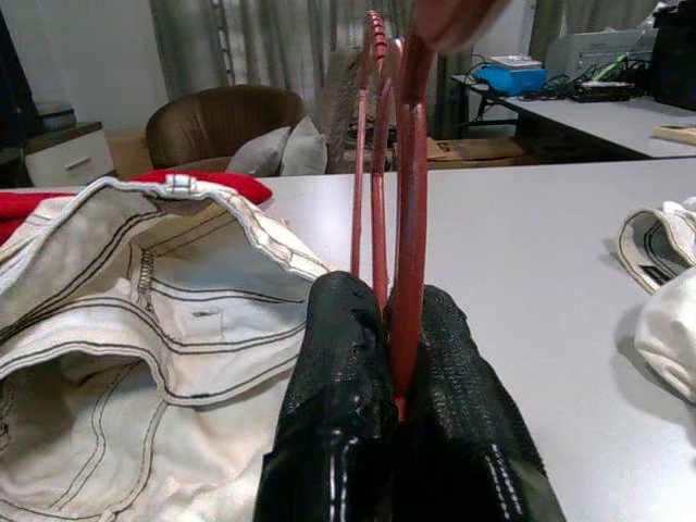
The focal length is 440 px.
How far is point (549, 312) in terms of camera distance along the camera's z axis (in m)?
0.349

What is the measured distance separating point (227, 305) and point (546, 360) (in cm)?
21.5

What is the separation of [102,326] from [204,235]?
7.8 centimetres

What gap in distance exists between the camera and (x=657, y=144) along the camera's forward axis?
0.803 metres

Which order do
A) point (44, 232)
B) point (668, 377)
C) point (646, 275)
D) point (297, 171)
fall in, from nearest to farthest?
1. point (44, 232)
2. point (668, 377)
3. point (646, 275)
4. point (297, 171)

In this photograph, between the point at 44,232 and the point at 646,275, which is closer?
the point at 44,232

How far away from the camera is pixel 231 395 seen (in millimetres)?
246

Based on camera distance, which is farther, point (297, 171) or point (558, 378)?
point (297, 171)

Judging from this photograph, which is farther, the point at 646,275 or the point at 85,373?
the point at 646,275

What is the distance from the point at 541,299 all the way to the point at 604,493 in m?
0.176

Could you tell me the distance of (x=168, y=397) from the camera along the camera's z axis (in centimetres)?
22.4

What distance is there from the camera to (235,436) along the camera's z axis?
0.241 meters

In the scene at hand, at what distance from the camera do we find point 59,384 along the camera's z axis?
238 millimetres

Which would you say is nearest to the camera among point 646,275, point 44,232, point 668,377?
point 44,232

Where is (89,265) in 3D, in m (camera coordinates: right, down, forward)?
(-0.125, 0.003, 0.214)

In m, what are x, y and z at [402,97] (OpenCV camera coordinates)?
(0.008, -0.024, 0.065)

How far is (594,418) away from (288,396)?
0.254 meters

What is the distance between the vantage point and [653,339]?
280 millimetres

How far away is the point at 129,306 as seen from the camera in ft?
0.731

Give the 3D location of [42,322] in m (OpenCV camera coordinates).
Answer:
(-0.140, 0.029, 0.202)

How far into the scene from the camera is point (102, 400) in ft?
0.762

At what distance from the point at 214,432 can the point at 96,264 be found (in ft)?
0.349

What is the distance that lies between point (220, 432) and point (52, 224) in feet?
0.435
